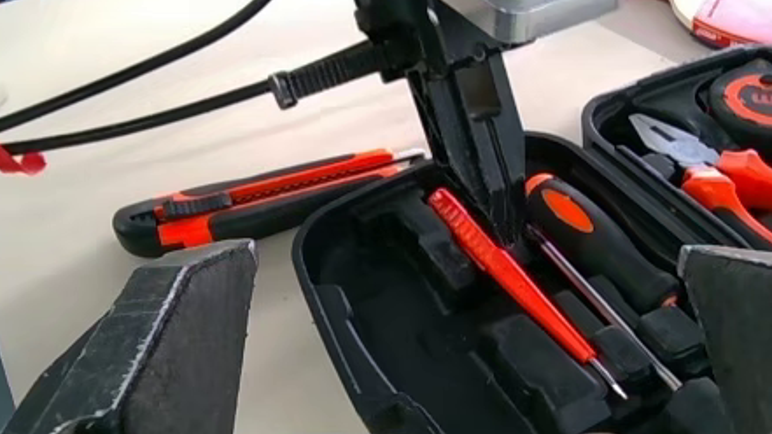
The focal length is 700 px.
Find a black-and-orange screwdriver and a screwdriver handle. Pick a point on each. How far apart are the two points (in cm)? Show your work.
Black-and-orange screwdriver: pixel (496, 263), depth: about 26.0 cm
Screwdriver handle: pixel (582, 230), depth: about 26.8 cm
Offset in the image plane: about 3.6 cm
Depth offset = 26.8 - 26.0 = 0.8 cm
Distance = sqrt(offset in the image plane^2 + depth offset^2) = sqrt(3.6^2 + 0.8^2) = 3.7 cm
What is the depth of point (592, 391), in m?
0.220
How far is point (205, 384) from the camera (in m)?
0.079
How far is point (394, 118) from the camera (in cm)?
37.5
